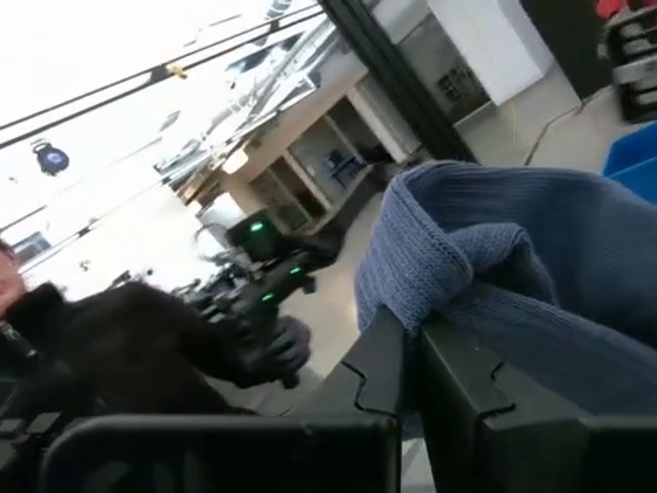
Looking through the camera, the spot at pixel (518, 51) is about 472 cm away.
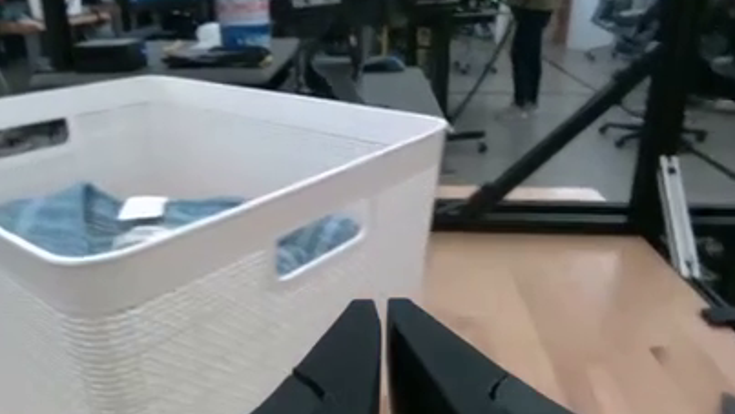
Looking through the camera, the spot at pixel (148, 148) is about 63 cm away.
